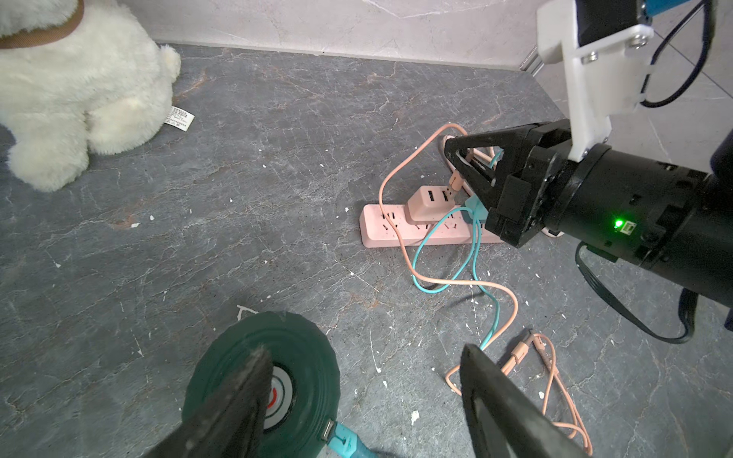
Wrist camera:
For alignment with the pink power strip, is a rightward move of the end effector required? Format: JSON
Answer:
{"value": true}
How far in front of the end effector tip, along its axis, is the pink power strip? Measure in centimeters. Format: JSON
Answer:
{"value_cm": 19.3}
